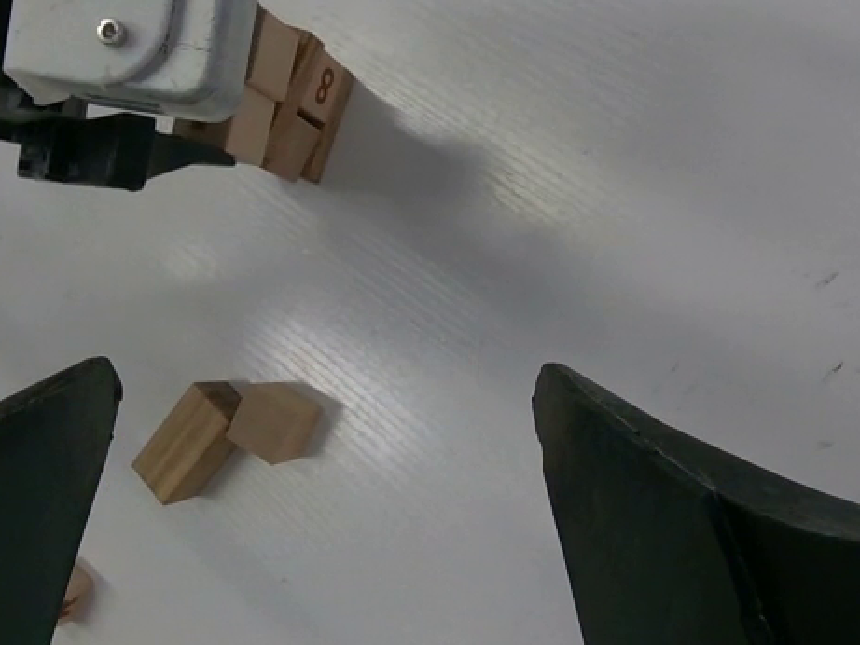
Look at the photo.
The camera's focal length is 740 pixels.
Decreasing the gripper's distance from the small cube located at (x=273, y=56) requires a lateral move to the left.
Direction to move the gripper sideways, away from the block located at (x=191, y=448): right.
Vertical direction in the photo, the small cube located at (x=273, y=56) to the block located at (x=191, y=448): down.
